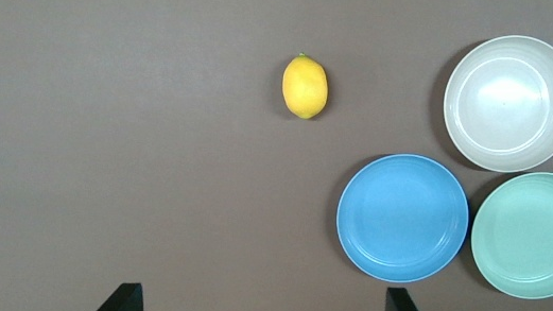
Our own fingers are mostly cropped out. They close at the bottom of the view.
<question>Along the gripper's forward direction, how far do the fingertips have left to the lemon at pixel [306, 86]?
A: 272 millimetres B: 405 millimetres</question>
<answer>B: 405 millimetres</answer>
<question>What translation, sideways and vertical only, points the jaws at the lemon at pixel [306, 86]?
A: right: 30 millimetres, down: 116 millimetres B: left: 30 millimetres, up: 116 millimetres C: right: 30 millimetres, up: 116 millimetres D: left: 30 millimetres, down: 116 millimetres</question>
<answer>C: right: 30 millimetres, up: 116 millimetres</answer>
